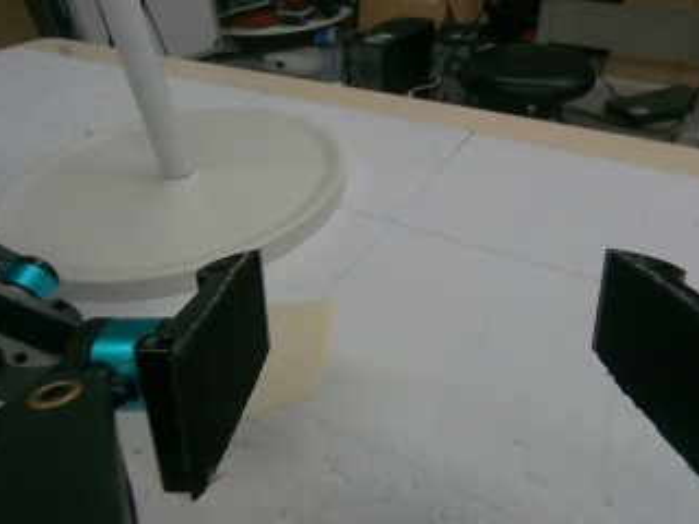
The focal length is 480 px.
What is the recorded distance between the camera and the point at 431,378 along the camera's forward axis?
0.616ft

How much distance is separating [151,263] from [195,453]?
0.594 feet

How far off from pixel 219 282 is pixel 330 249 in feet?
0.556

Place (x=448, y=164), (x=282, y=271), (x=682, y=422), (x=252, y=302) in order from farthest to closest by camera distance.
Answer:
(x=448, y=164), (x=282, y=271), (x=252, y=302), (x=682, y=422)

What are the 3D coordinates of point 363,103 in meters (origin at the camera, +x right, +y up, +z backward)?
(0.013, 0.135, -0.404)

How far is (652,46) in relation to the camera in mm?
1574

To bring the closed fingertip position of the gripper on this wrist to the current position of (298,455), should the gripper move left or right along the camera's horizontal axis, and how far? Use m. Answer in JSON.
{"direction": "left", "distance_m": 0.034}

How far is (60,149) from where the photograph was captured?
0.337 m

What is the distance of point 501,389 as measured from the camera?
0.181 metres

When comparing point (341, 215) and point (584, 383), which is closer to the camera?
point (584, 383)

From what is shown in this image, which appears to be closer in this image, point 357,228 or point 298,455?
point 298,455

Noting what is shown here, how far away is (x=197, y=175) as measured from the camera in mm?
299

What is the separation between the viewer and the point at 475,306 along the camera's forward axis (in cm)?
21.5

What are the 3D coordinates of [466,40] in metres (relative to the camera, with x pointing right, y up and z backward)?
(0.398, 0.752, -1.580)

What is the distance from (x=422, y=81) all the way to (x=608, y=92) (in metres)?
0.845

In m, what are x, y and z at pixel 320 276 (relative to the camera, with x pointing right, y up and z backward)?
(-0.014, -0.007, -0.239)

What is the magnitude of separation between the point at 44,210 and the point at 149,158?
72mm

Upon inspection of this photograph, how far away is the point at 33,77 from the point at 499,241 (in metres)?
0.520

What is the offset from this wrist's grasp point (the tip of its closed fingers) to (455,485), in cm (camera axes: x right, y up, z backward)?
(1.9, -6.6, -4.3)

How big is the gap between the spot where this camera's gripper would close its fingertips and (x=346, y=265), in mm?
134

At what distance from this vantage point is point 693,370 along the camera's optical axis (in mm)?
71

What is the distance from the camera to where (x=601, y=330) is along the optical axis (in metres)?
0.100

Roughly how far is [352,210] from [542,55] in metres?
1.016

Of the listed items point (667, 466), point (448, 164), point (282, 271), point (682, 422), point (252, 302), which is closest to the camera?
point (682, 422)

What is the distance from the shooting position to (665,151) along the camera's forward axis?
1.103 ft

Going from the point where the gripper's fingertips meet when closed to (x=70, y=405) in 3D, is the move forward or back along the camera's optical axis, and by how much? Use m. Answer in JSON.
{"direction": "back", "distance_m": 0.051}
